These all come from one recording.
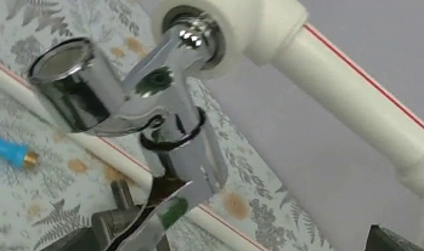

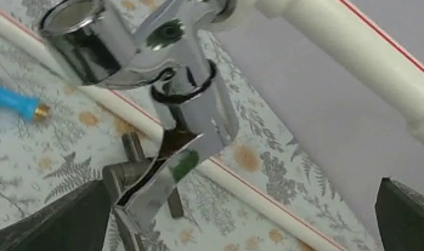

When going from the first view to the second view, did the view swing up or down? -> Down
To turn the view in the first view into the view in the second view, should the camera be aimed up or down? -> Down
